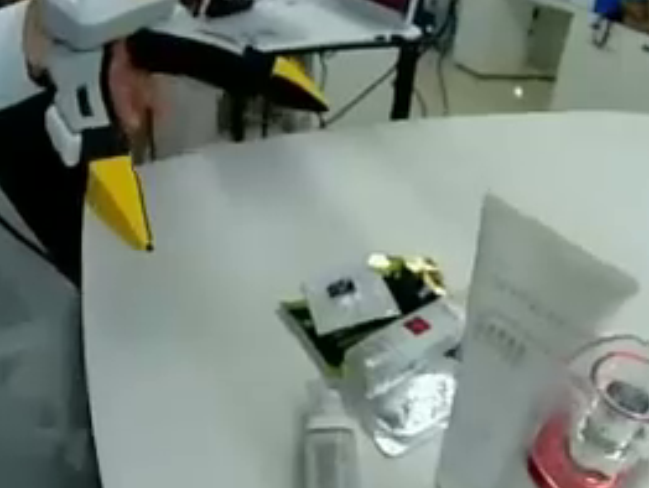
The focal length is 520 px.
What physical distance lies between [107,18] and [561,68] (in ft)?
10.56

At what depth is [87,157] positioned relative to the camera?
0.23 meters

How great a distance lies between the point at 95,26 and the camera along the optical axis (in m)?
0.25

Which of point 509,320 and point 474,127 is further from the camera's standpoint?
point 474,127

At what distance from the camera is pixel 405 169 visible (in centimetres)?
62.1

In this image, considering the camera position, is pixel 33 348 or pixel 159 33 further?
pixel 33 348

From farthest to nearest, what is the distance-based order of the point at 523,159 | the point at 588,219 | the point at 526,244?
the point at 523,159, the point at 588,219, the point at 526,244

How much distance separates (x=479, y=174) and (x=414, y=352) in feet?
1.17

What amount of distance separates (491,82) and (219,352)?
3.82 meters

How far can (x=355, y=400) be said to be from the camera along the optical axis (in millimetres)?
326

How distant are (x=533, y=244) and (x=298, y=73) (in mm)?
233

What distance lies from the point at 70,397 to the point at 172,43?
26.1 cm

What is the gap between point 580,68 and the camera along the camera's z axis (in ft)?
8.99

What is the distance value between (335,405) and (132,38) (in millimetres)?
259

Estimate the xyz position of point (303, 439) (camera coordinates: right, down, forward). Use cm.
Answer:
(-1.6, 11.9, 30.8)

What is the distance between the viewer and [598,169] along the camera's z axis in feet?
2.17

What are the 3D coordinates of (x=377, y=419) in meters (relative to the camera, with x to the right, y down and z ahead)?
(0.032, 0.110, 0.313)

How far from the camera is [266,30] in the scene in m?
0.73

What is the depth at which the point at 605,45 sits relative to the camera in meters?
2.52

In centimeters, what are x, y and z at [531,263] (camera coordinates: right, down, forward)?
(6.6, 0.5, 15.8)

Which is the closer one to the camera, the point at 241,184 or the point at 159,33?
the point at 159,33

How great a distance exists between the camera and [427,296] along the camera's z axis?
41.3 centimetres

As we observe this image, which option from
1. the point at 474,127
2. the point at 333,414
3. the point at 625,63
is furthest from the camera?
the point at 625,63
